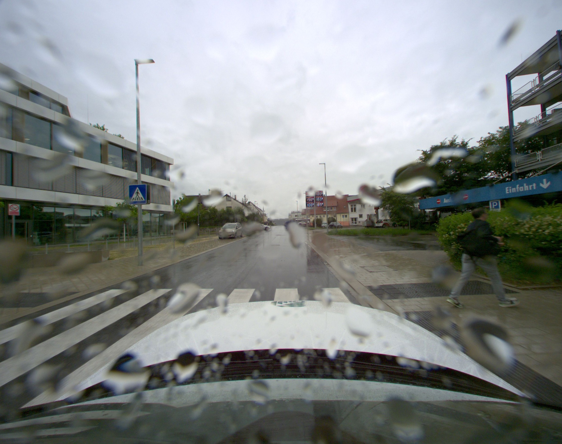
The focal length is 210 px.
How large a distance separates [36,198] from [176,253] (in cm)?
2102

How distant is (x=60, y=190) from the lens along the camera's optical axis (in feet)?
74.0

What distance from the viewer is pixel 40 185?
2106 centimetres

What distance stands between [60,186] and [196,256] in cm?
2409

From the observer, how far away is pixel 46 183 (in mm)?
21547

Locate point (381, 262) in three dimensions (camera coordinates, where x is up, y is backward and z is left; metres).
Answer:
(-1.43, -7.32, -3.36)

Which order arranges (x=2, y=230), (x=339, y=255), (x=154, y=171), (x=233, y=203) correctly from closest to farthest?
(x=154, y=171)
(x=339, y=255)
(x=2, y=230)
(x=233, y=203)

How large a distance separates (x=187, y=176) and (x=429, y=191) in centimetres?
2410

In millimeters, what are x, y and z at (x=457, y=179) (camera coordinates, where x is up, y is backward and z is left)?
(4372, -22377, -18407)

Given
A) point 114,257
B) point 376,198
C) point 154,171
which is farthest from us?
point 376,198

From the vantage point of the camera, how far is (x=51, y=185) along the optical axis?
71.8ft

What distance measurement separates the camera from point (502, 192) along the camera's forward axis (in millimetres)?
13823

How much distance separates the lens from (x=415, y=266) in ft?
21.1

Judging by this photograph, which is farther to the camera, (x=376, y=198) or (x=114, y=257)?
(x=376, y=198)

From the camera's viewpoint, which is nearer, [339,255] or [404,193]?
[339,255]

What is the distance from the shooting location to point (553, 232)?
453cm

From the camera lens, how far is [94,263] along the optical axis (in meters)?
8.59

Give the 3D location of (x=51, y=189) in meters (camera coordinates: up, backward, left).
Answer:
(3.23, -21.87, 24.24)

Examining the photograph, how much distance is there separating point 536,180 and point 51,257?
2396cm

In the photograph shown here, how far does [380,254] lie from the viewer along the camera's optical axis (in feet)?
29.2

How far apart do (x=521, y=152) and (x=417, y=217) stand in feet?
45.8

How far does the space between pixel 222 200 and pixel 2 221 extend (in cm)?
4109
